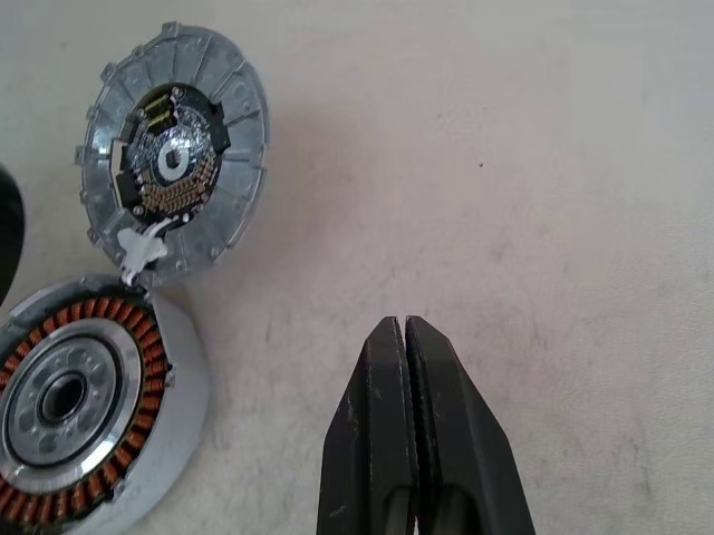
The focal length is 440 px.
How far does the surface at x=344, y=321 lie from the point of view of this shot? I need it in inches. ~6.5 in
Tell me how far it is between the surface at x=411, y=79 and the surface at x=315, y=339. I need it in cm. ~13.2 cm
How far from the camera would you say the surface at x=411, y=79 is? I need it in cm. ~21.1 cm
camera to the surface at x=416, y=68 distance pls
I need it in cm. ~21.3 cm
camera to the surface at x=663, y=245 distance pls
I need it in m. ~0.152 m
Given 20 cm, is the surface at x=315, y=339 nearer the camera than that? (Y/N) Y
